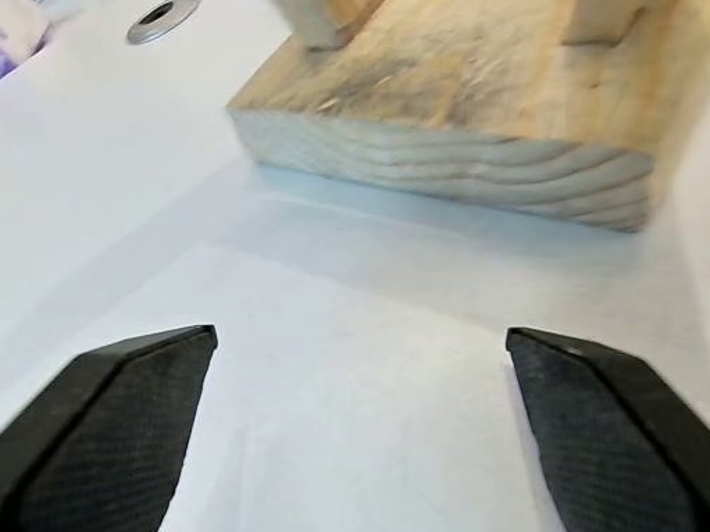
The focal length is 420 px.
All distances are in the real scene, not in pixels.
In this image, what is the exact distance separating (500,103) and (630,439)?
0.317 ft

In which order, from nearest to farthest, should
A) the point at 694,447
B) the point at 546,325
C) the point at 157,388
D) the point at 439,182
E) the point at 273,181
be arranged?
the point at 694,447 → the point at 157,388 → the point at 546,325 → the point at 439,182 → the point at 273,181

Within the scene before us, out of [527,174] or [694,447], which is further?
[527,174]

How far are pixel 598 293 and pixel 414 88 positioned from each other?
8.4 centimetres

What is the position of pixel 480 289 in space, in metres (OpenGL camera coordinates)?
(0.036, -0.007, -0.121)

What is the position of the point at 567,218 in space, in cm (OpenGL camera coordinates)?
(6.2, 1.3, -12.4)

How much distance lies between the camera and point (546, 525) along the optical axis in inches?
3.20

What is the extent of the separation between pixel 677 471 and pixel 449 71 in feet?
0.41

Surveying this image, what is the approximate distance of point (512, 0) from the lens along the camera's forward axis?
15.3 cm

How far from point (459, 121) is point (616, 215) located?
0.164 ft

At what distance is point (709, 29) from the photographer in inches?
4.57

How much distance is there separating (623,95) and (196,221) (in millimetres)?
154

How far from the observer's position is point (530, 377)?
8.6 cm

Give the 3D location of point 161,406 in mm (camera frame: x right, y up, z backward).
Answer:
(-35, -26, -75)

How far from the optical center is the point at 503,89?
12.7 cm

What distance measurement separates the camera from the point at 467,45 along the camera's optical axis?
0.479ft

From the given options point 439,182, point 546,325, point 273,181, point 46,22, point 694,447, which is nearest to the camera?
point 694,447

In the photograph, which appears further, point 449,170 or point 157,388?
point 449,170

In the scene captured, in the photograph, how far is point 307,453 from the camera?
0.11m

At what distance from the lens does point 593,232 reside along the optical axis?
120 millimetres

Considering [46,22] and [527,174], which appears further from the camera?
[46,22]

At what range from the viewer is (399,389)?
0.11 meters
